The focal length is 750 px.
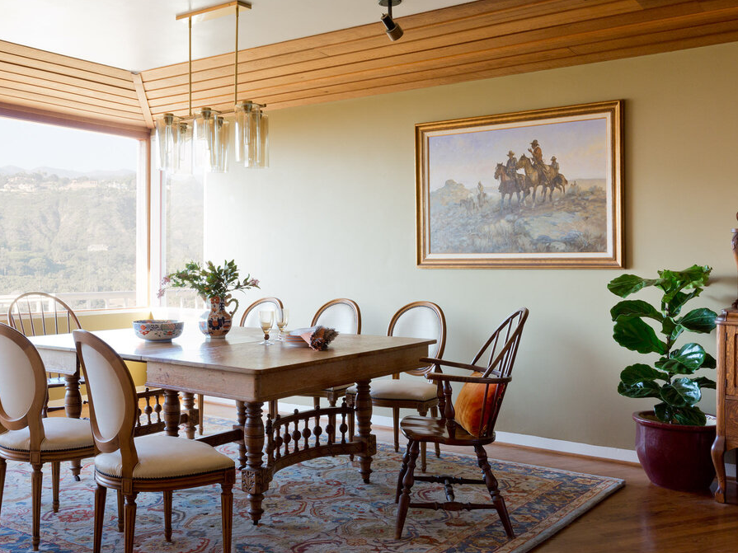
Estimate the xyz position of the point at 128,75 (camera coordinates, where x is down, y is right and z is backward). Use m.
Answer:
(-1.57, -1.88, -5.75)

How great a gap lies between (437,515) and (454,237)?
2298 mm

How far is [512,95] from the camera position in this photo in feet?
17.0

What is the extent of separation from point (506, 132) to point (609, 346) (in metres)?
1.58

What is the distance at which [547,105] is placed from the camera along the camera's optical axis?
504cm

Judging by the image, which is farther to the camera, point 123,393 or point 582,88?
point 582,88

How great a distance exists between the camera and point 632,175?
478 cm

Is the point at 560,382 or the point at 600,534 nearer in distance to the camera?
the point at 600,534

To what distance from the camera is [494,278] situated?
5272mm

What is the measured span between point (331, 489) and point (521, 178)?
2442mm

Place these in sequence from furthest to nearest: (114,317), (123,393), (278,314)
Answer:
(114,317), (278,314), (123,393)

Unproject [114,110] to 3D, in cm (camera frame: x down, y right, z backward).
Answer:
(-144, -222, -642)

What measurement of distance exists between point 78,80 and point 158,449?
3693mm

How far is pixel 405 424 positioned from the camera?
3.52 meters

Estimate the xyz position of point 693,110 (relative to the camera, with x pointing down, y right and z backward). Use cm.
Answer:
(-99, 193, -458)

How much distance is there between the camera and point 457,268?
5.43 metres

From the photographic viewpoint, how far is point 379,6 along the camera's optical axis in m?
4.22

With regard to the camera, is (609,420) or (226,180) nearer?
(609,420)

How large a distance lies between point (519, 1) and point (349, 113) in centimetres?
208

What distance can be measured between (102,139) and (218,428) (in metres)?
3.02

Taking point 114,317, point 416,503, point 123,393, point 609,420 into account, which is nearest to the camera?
point 123,393

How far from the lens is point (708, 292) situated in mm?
4549

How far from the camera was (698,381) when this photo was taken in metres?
4.29
